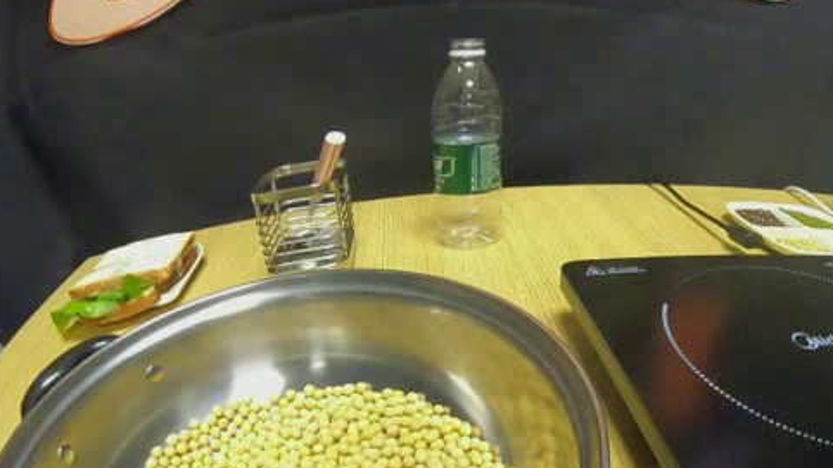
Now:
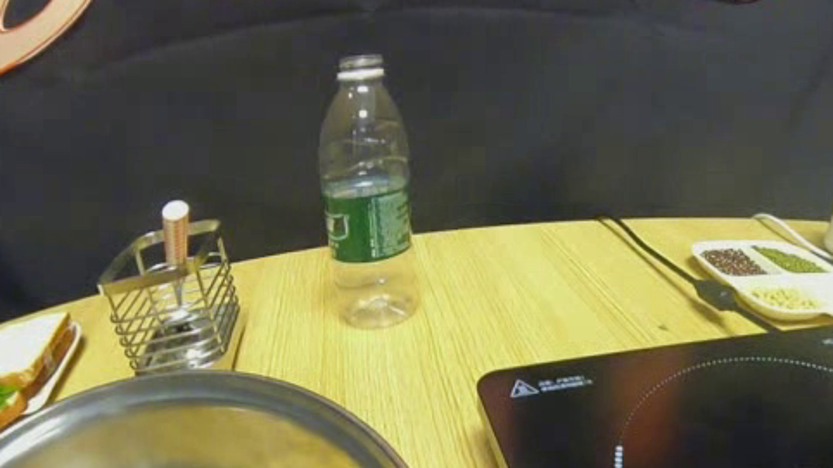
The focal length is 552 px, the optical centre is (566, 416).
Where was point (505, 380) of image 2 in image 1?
[581, 266]
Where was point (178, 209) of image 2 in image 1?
[337, 137]
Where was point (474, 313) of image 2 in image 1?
[547, 243]
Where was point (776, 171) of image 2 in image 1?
[803, 151]
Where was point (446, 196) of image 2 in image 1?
[520, 159]
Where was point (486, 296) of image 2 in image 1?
[556, 232]
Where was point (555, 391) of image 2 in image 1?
[619, 274]
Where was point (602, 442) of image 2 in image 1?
[653, 304]
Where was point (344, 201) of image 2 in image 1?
[452, 147]
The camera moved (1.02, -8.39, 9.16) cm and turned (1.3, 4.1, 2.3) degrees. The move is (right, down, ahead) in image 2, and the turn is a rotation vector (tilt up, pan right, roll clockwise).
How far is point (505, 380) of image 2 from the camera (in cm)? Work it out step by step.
In image 1: (581, 266)
Lens distortion: too large to triangulate
Depth ≈ 26.8 cm
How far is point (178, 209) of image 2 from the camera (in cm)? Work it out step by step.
In image 1: (337, 137)
Lens distortion: too large to triangulate
Depth ≈ 22.2 cm
